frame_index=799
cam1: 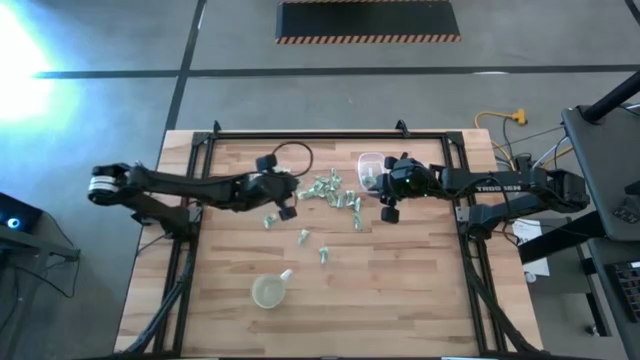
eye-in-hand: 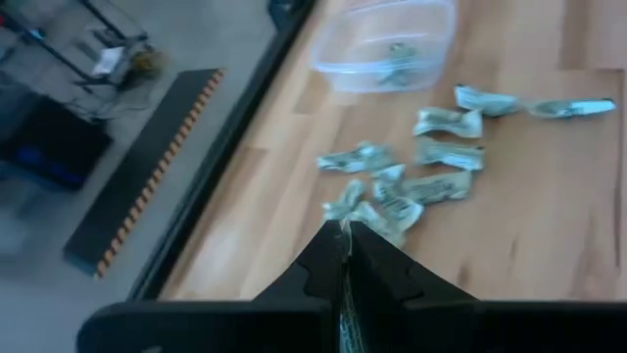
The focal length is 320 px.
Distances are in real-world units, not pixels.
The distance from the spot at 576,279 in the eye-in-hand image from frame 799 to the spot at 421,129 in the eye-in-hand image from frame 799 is 159 millimeters.
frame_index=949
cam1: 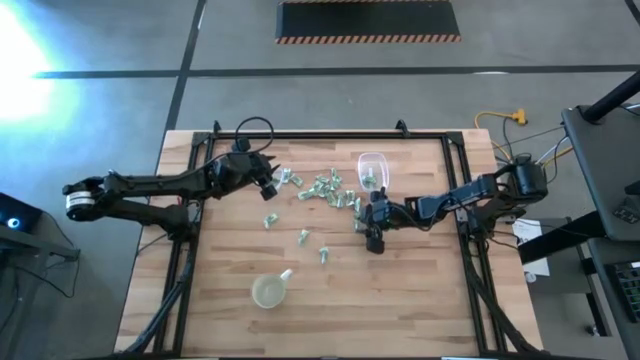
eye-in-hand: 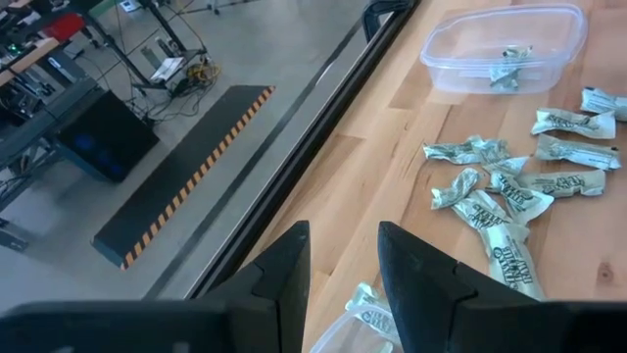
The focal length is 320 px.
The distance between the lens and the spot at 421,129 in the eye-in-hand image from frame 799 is 292 millimeters.
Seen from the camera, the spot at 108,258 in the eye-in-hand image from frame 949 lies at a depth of 1794 millimeters.
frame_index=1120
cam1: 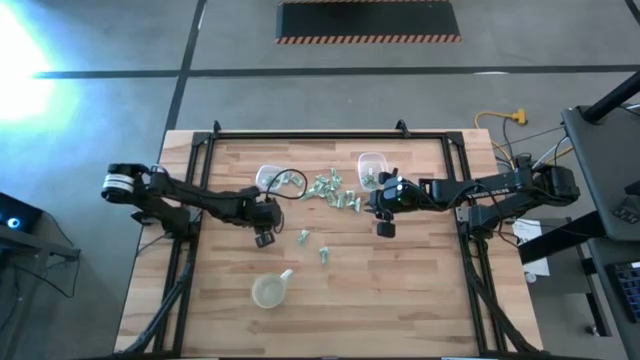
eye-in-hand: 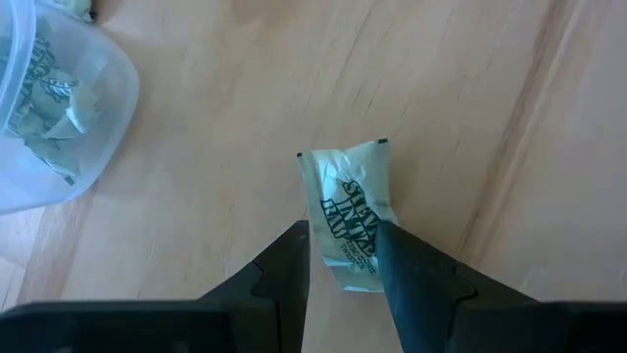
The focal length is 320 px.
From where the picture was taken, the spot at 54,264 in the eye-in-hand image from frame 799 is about 1920 millimeters away.
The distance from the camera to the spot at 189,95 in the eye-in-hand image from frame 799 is 2157 millimeters.
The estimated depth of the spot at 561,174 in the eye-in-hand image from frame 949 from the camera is 257 millimeters.
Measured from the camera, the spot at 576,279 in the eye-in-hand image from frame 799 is 199 millimeters away.
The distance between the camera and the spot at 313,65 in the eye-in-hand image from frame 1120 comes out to 106 millimeters.
